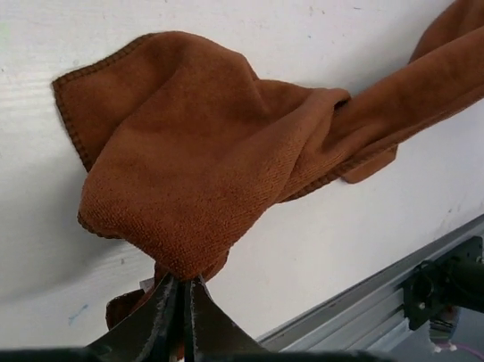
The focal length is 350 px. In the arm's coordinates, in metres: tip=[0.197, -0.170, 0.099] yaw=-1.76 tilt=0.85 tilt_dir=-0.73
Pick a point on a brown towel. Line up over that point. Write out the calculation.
Brown towel: pixel (191, 144)
Going straight down, the gripper lands at: (118, 237)
Gap right in the image ≈ 0.041 m
Gap up in the image ≈ 0.060 m
Image right, in the arm's axes = (cos(yaw), sin(yaw)) = (cos(-1.76), sin(-1.76)) = (-0.188, -0.982)
Image up, in the arm's axes = (-sin(yaw), cos(yaw)) = (0.982, -0.188)
Move = gap right × image right + gap up × image up = 0.041 × (-0.188, -0.982) + 0.060 × (0.982, -0.188) = (0.051, -0.052) m
Target = tip + move = (0.197, -0.170) + (0.051, -0.052) = (0.248, -0.222) m
Length of the move = √(0.051² + (-0.052)²) = 0.073 m
Already lined up (within 0.02 m)? 0.073 ≥ 0.02, so no
